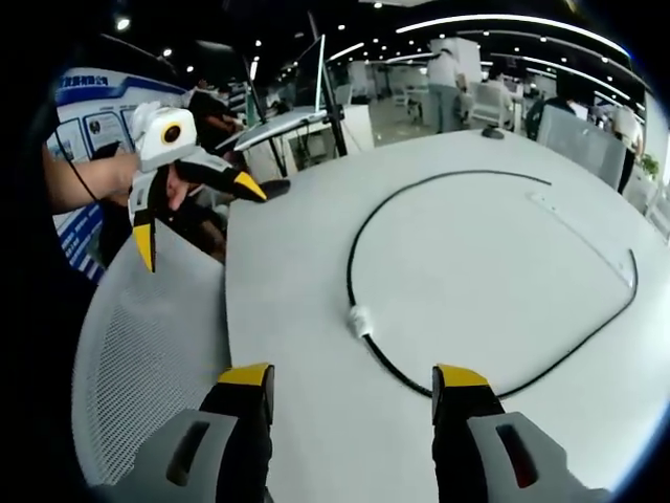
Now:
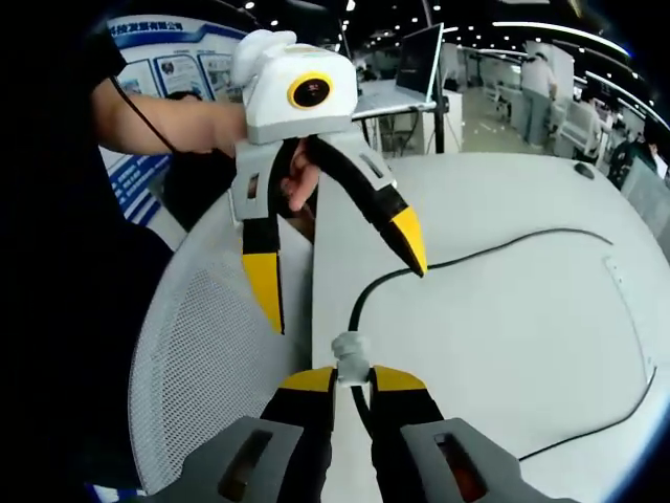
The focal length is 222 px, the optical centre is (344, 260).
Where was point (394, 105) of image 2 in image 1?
[287, 122]
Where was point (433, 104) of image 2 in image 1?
[324, 112]
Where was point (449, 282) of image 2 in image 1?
[356, 260]
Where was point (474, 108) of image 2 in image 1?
[385, 118]
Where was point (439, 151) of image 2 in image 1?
[341, 156]
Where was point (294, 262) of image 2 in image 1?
[209, 283]
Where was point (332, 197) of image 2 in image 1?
[240, 221]
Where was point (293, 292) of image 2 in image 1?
[211, 312]
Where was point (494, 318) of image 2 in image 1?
[414, 278]
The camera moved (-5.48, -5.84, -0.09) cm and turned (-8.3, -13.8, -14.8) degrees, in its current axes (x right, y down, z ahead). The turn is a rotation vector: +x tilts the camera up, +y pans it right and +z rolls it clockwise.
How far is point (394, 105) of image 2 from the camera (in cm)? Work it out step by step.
Match in image 1: (287, 122)
Lens distortion: too large to triangulate
Depth ≈ 44.1 cm
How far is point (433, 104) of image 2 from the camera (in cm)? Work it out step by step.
Match in image 1: (324, 112)
Lens distortion: too large to triangulate
Depth ≈ 42.3 cm
